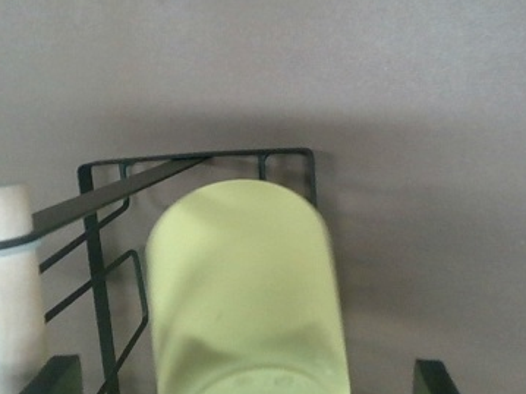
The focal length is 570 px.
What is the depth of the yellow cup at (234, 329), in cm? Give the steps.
Physical size ≈ 6.0 cm
Endpoints: (155, 339), (341, 316)
Size in pixels = √((341 - 155)² + (339 - 316)²) = 187 px
Distance = focal length · physical size / size in pixels = 570 · 6.0 / 187 = 18.3 cm
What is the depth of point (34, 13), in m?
0.315
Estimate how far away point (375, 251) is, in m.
0.307
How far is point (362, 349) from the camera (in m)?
0.315
